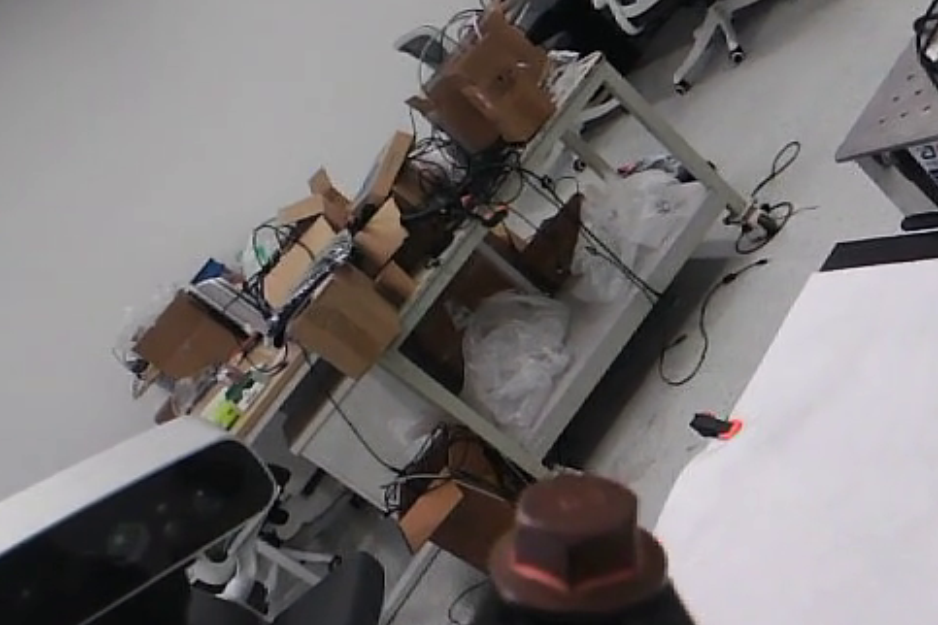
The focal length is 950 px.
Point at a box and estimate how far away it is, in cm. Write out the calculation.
Location: (348, 325)
Endpoints: (315, 296), (383, 351)
Apparent size = sqrt((383 - 315)**2 + (351 - 296)**2) = 87 px
True size ~ 19.3 cm
Depth = focal length * true size / apparent size = 950 * 19.3 / 87 = 210.7 cm
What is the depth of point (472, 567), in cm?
252.2
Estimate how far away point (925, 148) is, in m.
0.725
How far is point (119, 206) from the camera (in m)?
3.458
